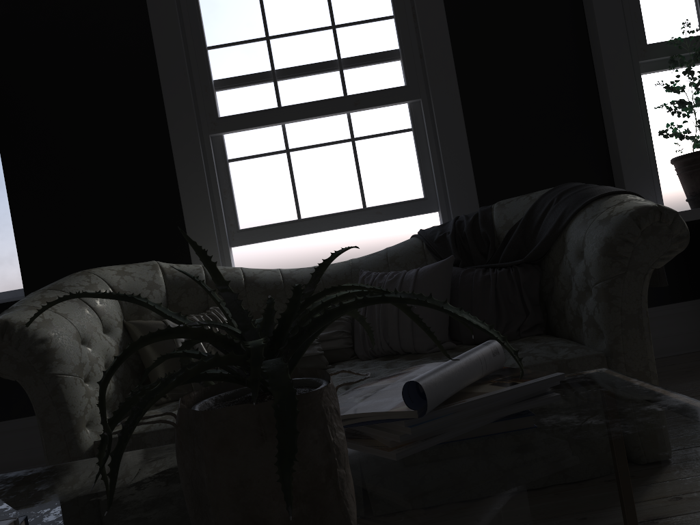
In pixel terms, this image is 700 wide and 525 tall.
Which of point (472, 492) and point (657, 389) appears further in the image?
point (657, 389)

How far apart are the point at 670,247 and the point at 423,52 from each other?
2.15 m

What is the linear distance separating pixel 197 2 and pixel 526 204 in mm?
2431

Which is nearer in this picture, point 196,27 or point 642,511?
point 642,511

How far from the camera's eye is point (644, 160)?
383 cm

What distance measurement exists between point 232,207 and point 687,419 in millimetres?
3285

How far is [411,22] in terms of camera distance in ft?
12.6

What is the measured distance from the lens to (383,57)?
3871 mm

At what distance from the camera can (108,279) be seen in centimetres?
296

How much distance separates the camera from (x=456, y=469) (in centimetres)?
88

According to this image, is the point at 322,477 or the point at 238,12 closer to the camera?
the point at 322,477

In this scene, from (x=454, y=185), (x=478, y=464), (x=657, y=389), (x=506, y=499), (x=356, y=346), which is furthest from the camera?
(x=454, y=185)

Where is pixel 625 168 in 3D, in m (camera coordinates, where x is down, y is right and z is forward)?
(-0.67, 1.74, 3.83)

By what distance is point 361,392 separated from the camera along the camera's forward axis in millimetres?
1090

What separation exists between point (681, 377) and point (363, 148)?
2301mm

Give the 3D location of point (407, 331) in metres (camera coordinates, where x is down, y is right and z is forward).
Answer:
(0.26, 0.27, 2.84)

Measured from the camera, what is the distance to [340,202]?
154 inches

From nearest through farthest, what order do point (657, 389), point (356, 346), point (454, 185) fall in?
point (657, 389) → point (356, 346) → point (454, 185)

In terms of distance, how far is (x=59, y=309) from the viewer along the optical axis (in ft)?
8.40

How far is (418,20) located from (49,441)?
123 inches

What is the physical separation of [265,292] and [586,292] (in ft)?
5.31

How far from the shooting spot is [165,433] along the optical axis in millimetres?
2301

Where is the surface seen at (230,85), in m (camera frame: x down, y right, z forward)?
(-1.21, -0.76, 3.86)
